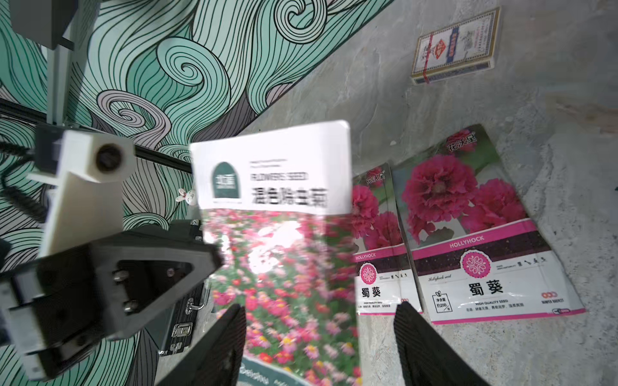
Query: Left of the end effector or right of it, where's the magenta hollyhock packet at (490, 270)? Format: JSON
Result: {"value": "right"}
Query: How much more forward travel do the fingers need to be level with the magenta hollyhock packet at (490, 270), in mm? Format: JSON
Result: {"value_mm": 88}
